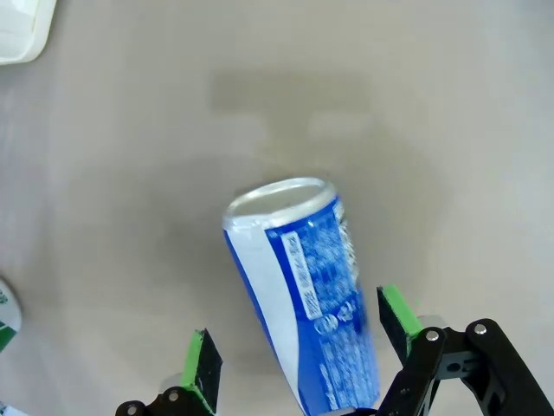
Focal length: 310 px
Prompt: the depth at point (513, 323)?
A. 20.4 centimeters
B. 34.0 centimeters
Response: A.

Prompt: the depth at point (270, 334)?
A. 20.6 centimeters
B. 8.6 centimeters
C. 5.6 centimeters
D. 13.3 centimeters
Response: D.

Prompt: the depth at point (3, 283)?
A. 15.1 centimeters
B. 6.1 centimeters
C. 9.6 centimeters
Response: A.

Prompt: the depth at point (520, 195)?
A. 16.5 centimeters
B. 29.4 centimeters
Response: A.

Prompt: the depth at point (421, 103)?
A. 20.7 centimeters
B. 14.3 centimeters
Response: B.

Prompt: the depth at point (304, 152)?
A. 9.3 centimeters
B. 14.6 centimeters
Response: B.

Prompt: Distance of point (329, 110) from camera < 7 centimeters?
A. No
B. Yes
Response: A.

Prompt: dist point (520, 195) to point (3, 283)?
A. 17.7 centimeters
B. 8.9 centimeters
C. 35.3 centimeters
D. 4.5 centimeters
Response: C.

